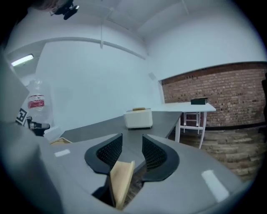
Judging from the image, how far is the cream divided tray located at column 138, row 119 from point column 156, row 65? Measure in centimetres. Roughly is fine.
173
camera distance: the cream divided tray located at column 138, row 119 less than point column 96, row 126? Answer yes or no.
Yes.
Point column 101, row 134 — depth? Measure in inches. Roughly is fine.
16
